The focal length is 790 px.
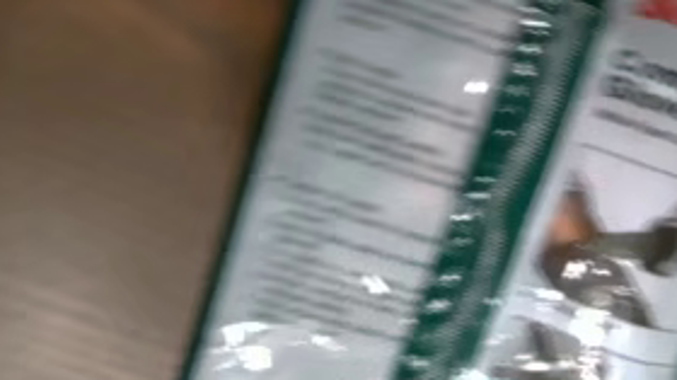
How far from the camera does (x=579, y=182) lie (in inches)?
7.72

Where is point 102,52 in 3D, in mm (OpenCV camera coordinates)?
(-59, -34, 199)

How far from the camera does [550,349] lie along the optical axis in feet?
0.67

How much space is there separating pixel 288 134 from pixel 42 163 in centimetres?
6.4

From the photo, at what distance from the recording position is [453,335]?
205 millimetres

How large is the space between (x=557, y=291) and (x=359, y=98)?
0.233 feet

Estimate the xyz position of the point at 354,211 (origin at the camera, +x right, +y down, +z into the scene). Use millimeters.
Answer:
(4, 6, 201)

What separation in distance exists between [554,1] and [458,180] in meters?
0.05

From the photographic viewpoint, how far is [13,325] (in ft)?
0.68

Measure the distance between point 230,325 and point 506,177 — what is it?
0.263 feet

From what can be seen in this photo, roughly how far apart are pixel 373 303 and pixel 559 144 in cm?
6.2

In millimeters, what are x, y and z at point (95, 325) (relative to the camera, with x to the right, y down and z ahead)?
(-65, 37, 210)

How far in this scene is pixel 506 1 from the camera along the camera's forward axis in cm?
19.1

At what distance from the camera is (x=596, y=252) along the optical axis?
0.20m

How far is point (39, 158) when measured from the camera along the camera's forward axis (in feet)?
0.66

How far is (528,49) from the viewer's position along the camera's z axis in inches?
7.57

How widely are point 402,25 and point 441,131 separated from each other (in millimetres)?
28

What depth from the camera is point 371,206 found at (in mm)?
201
